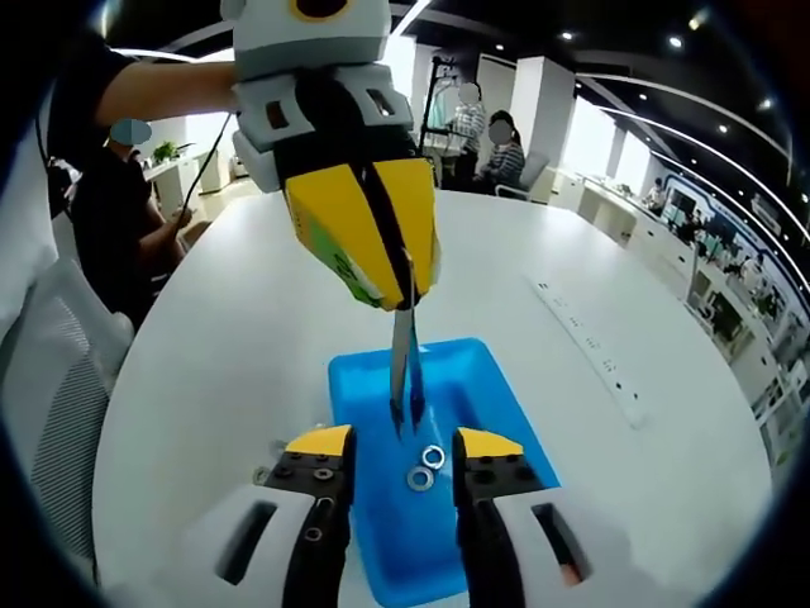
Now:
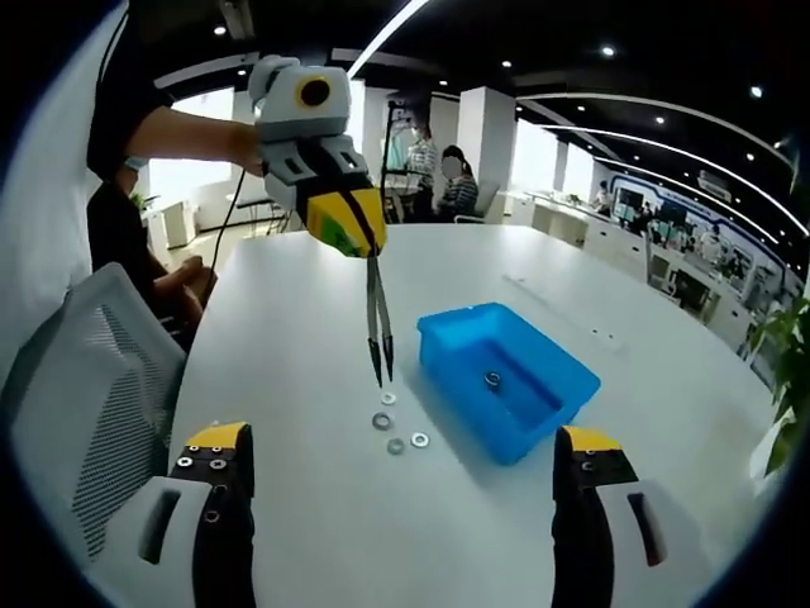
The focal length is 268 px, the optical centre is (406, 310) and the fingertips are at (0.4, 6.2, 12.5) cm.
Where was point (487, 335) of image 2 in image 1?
[455, 380]
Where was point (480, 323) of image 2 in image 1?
[450, 366]
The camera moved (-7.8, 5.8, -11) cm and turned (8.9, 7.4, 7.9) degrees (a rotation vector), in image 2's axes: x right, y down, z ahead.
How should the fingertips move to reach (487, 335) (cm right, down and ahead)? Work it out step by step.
Match in image 1: (455, 380)
Lens distortion: small
Corrected for the turn = (455, 380) rotated by (-8.9, -7.4, -7.9) degrees = (434, 419)
Shift in y = 419 - 335 = 84 px
Pixels from centre = 419 - 310 = 109 px
Depth = (focal length · move down - pixels from centre · move ahead) / shift = (268 · 5.8 - 109 · (-11)) / 84 = (1554.4 - (-1199)) / 84 = 2753.4 / 84 = 32.8 cm
Right of the camera ≈ 10.3 cm
Down from the camera ≈ 3.2 cm
Offset = (right, down, depth) - fingertips = (10.3, 3.2, 32.8) - (0.4, 6.2, 12.5) = (9.9, -3.0, 20.3) cm
Is that point where the fingertips would close? no
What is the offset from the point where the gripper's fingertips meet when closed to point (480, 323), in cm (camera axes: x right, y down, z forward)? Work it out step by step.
Match in image 1: (450, 366)
Lens distortion: small
Corrected for the turn = (450, 366) rotated by (-8.9, -7.4, -7.9) degrees = (427, 405)
Shift in y = 405 - 323 = 82 px
Pixels from centre = 405 - 310 = 95 px
Depth = (focal length · move down - pixels from centre · move ahead) / shift = (268 · 5.8 - 95 · (-11)) / 82 = (1554.4 - (-1045)) / 82 = 2599.4 / 82 = 31.7 cm
Right of the camera ≈ 9.0 cm
Down from the camera ≈ 1.6 cm
Offset = (right, down, depth) - fingertips = (9.0, 1.6, 31.7) - (0.4, 6.2, 12.5) = (8.6, -4.6, 19.2) cm
Is that point where the fingertips would close? no
